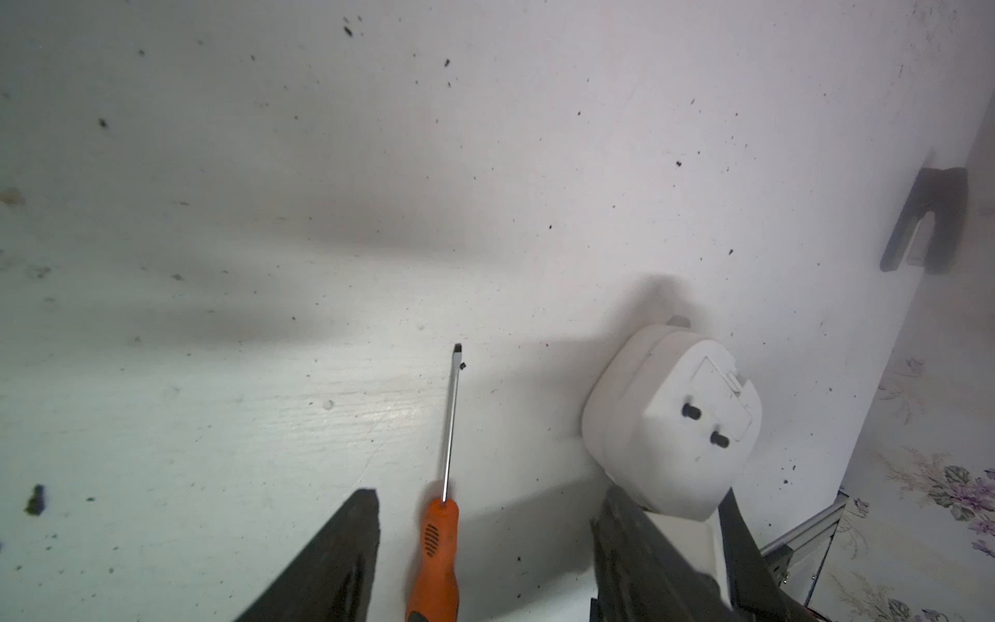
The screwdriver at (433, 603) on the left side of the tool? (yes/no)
yes
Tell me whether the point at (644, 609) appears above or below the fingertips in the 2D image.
below
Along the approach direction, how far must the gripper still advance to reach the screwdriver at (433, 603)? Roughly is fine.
about 1 inch
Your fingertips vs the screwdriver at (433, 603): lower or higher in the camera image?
higher
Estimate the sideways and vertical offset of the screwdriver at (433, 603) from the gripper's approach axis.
left 2.8 cm / down 11.0 cm
